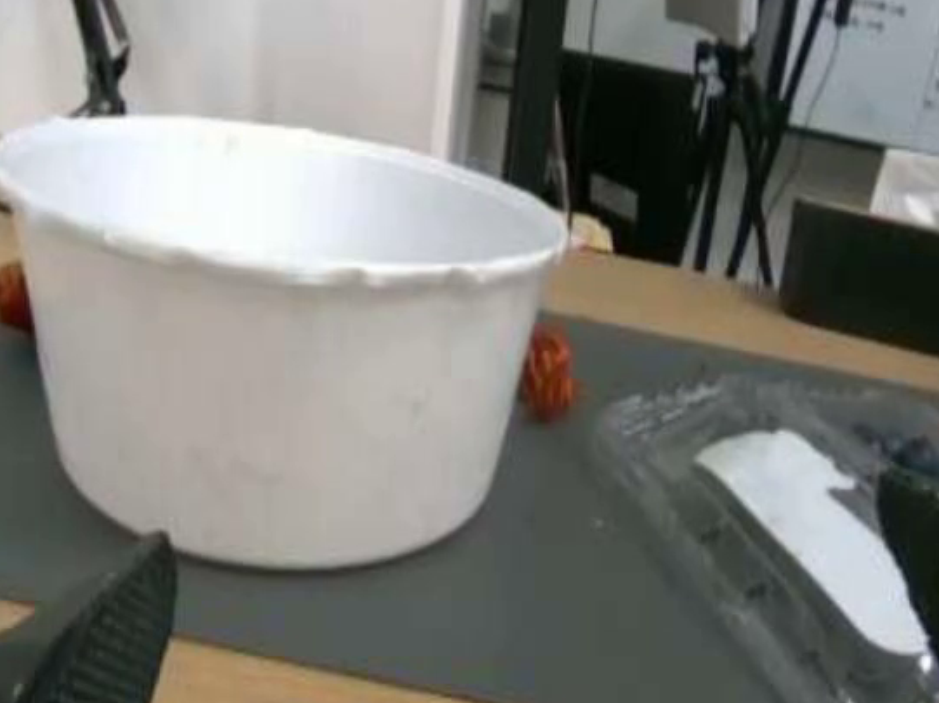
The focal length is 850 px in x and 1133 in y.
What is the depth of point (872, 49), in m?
2.405
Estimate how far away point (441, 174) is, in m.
0.430
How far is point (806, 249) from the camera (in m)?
0.713
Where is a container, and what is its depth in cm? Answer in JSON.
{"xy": [287, 315], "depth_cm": 25.7}
